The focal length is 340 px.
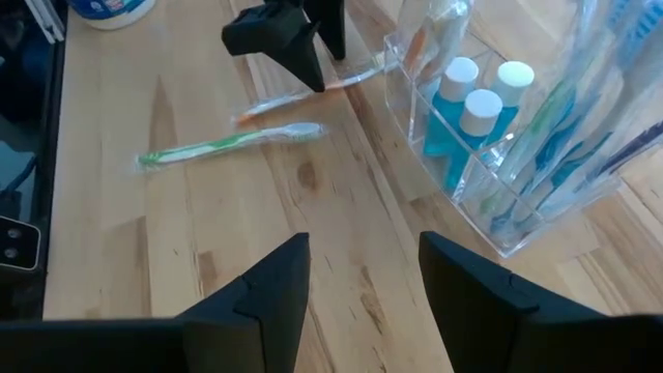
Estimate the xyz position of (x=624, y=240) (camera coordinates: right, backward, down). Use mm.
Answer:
(213, -248, 41)

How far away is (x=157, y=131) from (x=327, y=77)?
0.189 meters

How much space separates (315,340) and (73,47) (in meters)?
0.483

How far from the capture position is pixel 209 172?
32.2cm

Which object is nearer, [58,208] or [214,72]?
[58,208]

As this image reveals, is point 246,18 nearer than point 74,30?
Yes

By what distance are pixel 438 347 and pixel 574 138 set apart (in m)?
0.159

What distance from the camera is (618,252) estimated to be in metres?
0.245

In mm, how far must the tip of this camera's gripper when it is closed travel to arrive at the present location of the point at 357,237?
168

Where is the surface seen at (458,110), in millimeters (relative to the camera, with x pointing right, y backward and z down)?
(80, -224, -51)

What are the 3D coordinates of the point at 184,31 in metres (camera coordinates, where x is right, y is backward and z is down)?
(-0.194, -0.422, -0.196)

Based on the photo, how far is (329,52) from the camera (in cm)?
36.5

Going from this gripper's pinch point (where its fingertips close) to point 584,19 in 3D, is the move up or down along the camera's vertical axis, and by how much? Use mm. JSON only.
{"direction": "up", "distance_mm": 98}

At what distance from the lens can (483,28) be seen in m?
0.362

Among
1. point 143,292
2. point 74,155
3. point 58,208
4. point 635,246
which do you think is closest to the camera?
point 635,246

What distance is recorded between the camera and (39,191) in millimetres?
338

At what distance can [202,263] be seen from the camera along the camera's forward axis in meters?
0.282

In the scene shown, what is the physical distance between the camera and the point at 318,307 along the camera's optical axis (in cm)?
25.4

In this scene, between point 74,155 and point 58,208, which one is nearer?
point 58,208

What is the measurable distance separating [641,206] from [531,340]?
0.287 m

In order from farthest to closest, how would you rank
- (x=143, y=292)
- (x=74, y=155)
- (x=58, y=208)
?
(x=74, y=155)
(x=58, y=208)
(x=143, y=292)

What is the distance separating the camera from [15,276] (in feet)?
0.902

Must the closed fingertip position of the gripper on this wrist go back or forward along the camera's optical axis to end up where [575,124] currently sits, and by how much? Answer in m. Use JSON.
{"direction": "forward", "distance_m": 0.051}

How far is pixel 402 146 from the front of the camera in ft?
1.012

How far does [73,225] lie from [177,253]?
118 millimetres

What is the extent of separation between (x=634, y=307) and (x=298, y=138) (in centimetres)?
28.8

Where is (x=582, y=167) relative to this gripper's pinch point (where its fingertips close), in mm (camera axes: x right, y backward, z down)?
(113, -58, -28)
